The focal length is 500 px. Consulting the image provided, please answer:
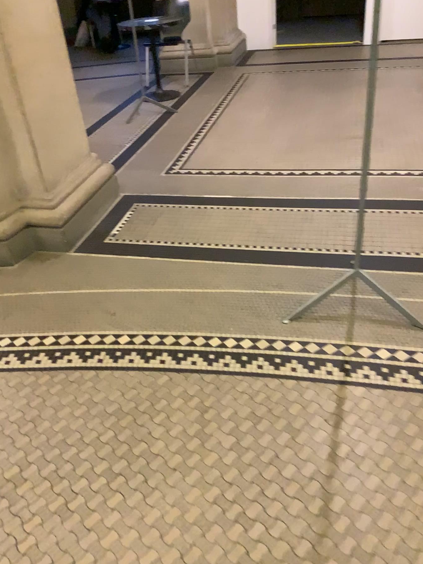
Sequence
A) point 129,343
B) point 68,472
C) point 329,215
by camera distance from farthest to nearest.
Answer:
point 329,215
point 129,343
point 68,472

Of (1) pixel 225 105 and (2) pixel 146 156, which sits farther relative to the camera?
(1) pixel 225 105

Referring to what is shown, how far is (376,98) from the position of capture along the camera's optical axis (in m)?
4.54

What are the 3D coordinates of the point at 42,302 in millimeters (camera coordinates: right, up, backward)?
(-768, -94, -2269)

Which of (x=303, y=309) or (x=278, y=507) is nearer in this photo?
(x=278, y=507)

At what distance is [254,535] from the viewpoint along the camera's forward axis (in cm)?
131

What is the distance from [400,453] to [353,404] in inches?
8.3

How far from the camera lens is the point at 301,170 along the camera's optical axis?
128 inches

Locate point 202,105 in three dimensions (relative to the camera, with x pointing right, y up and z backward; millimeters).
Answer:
(-88, 1733, -4848)

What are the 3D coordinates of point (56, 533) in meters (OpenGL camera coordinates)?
(-0.42, -0.68, -1.36)

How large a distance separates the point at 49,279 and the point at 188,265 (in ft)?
2.23

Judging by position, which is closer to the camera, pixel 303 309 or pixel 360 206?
pixel 303 309

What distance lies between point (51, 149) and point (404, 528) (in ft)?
7.39

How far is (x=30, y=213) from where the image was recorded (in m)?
2.54

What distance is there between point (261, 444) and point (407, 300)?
907mm

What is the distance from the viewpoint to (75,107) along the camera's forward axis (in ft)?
9.08

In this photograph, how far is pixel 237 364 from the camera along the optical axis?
1842 millimetres

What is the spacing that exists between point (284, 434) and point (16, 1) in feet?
7.13

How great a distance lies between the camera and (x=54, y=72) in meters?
2.51

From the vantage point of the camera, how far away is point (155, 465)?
151 cm

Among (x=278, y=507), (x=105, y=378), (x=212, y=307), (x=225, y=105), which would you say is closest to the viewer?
(x=278, y=507)

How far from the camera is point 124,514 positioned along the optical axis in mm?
1385

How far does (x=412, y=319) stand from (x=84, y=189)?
1.87 metres
